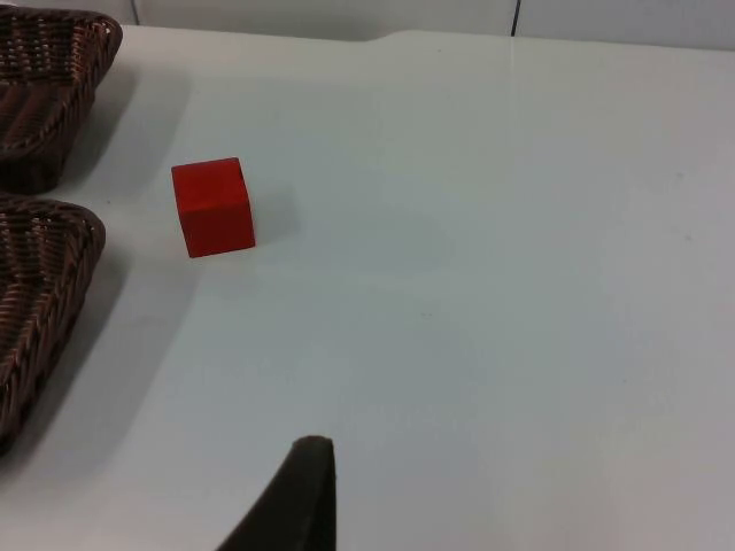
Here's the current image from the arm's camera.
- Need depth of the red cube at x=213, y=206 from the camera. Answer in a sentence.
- The camera depth at the red cube at x=213, y=206 is 19.2in.
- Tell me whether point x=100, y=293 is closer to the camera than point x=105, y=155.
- yes
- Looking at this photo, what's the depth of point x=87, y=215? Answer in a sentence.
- The depth of point x=87, y=215 is 17.8in.
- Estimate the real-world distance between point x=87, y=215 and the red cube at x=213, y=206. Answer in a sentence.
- The estimated distance from the red cube at x=213, y=206 to point x=87, y=215 is 3.2in.
